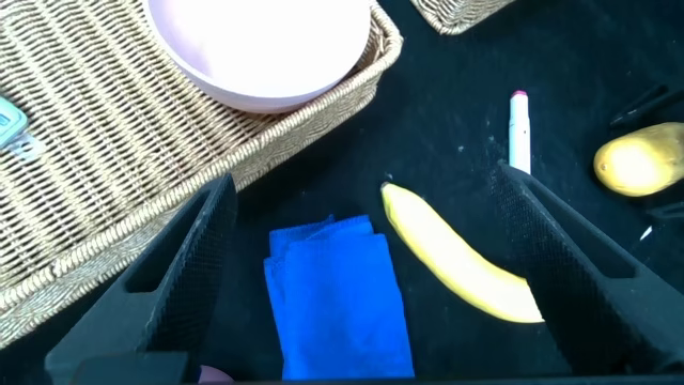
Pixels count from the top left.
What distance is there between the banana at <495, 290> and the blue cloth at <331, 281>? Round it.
13 cm
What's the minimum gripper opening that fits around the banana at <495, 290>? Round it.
4 cm
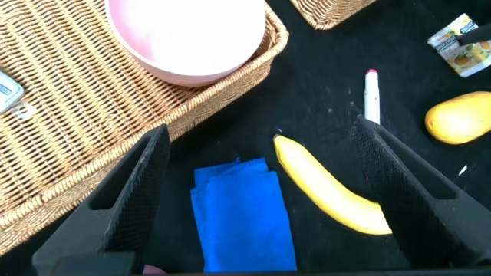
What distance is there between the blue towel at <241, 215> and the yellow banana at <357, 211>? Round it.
13 cm
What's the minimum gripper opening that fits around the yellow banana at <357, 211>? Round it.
4 cm
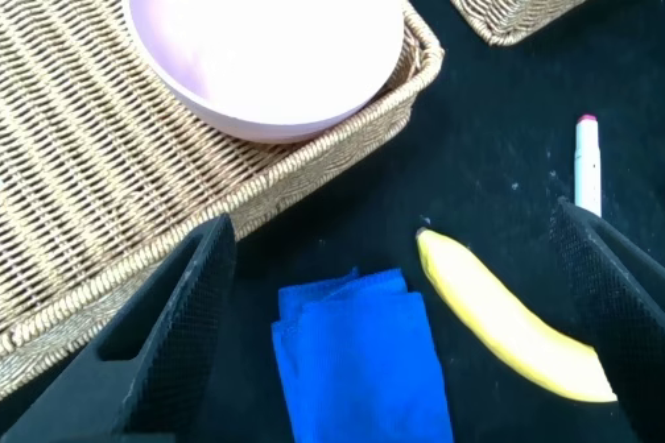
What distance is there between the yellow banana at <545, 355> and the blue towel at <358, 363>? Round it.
12 cm
